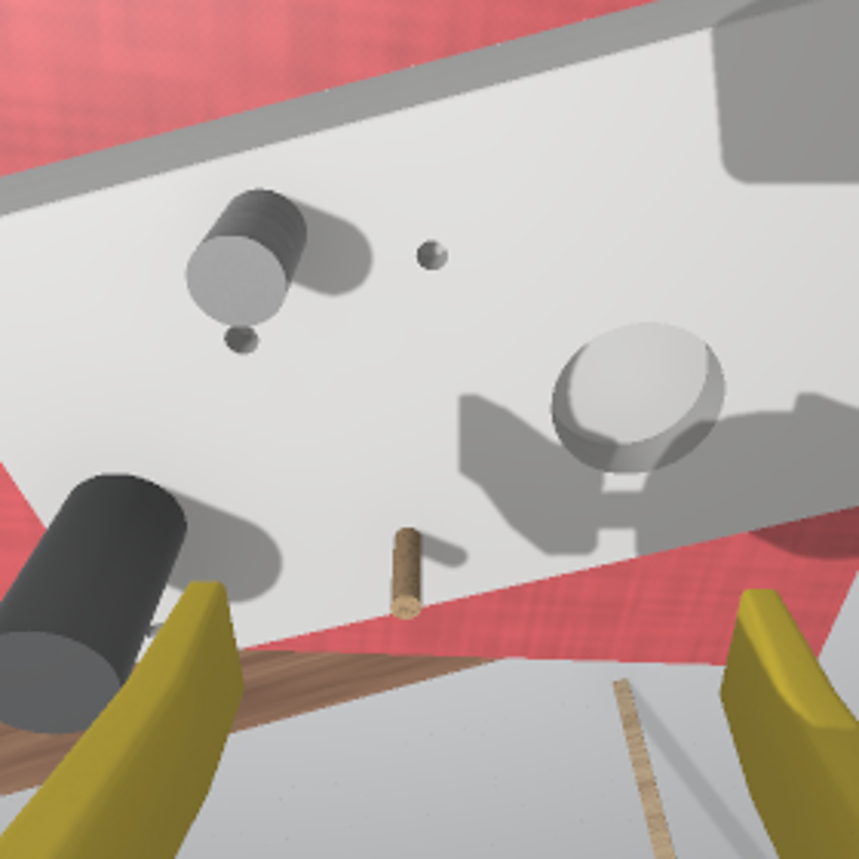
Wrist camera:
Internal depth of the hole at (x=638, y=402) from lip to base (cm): 1.4
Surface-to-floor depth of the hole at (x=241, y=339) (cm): 1.0
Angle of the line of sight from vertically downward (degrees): 32
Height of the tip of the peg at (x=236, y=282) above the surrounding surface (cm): 2.9
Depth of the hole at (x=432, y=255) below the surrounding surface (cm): 0.9
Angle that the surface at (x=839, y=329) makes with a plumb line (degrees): 90
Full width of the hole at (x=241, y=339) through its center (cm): 0.7
